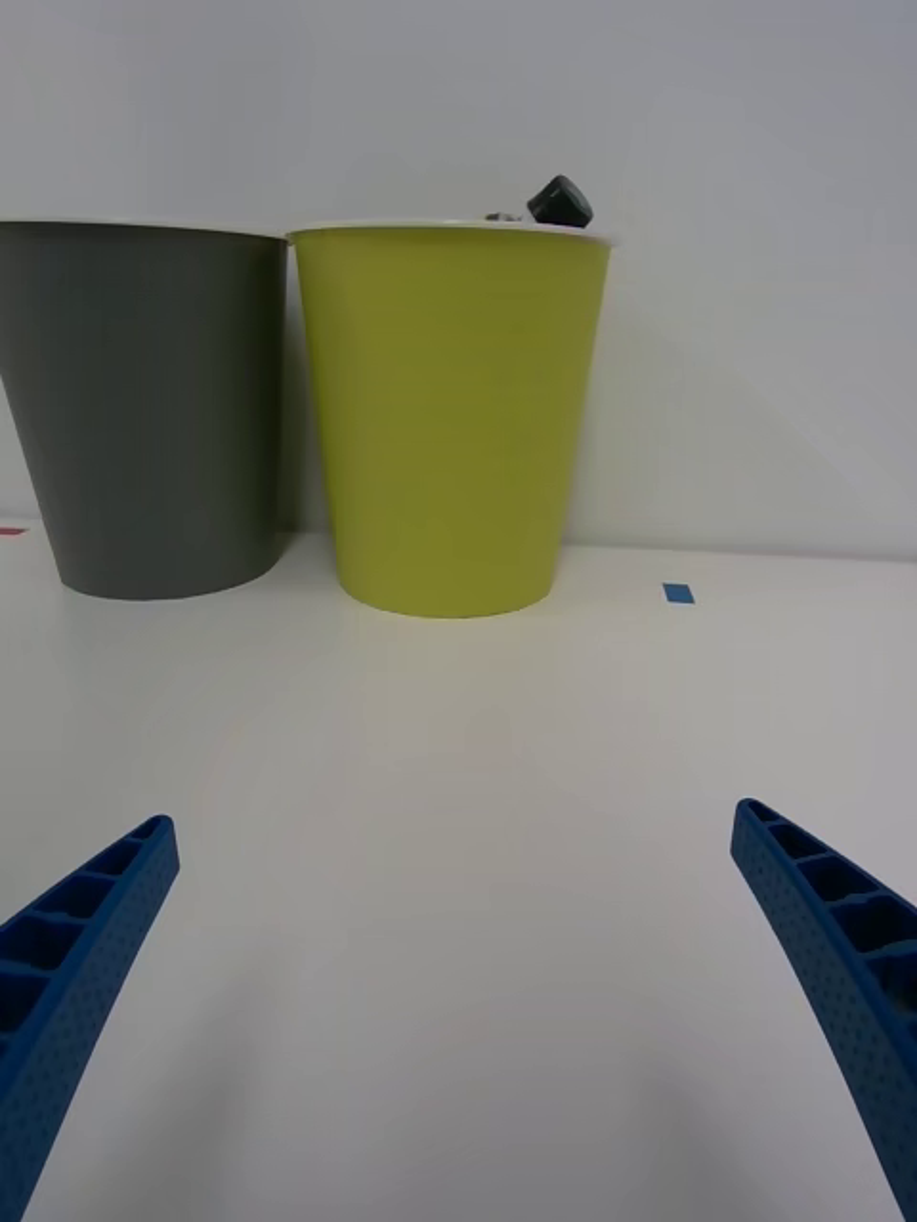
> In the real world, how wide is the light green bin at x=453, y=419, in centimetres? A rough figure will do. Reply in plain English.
The real width of the light green bin at x=453, y=419 is roughly 17 cm.
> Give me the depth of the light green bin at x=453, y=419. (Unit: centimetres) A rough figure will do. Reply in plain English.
The z-distance from the camera to the light green bin at x=453, y=419 is 43 cm.
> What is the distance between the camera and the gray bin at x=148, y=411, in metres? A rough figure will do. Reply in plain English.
The camera sees the gray bin at x=148, y=411 at a depth of 0.45 m.
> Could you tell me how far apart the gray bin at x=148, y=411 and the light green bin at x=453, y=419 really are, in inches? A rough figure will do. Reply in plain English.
The light green bin at x=453, y=419 lies at a distance from the gray bin at x=148, y=411 of about 7 in.
